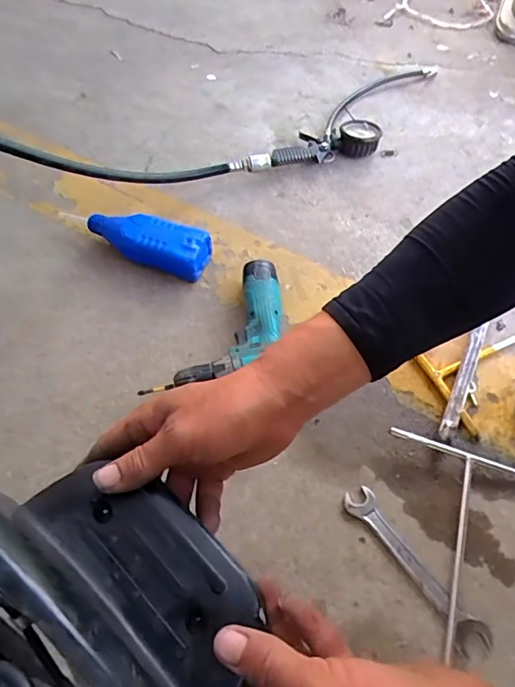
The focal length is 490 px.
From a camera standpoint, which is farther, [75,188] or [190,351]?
[75,188]

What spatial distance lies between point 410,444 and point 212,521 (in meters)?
0.348

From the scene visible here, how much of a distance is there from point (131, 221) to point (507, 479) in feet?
1.961

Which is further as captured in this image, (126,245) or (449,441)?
(126,245)

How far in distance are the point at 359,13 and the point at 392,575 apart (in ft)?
3.972

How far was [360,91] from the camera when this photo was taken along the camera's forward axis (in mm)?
973

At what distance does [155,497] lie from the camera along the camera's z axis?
314 mm

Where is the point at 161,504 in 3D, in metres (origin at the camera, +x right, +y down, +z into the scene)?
(-0.061, 0.102, 0.311)

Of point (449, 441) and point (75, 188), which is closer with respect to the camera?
point (449, 441)

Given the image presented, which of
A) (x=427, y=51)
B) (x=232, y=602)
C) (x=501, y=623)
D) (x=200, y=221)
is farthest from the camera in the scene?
(x=427, y=51)

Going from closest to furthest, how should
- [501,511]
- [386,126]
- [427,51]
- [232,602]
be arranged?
[232,602] → [501,511] → [386,126] → [427,51]

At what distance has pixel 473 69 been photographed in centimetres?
101.6

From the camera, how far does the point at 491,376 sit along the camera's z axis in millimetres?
642

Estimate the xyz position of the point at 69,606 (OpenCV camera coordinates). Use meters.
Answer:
(-0.091, 0.128, 0.238)

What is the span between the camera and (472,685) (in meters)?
0.229

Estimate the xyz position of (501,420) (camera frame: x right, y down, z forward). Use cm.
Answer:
(30.8, 9.7, 61.6)

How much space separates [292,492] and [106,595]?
1.023ft

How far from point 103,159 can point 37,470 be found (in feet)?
1.695

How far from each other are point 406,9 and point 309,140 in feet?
1.988

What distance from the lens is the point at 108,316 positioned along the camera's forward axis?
69.2 cm

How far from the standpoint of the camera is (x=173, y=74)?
997 mm

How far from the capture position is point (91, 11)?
105.5cm

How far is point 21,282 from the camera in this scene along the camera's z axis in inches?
28.55
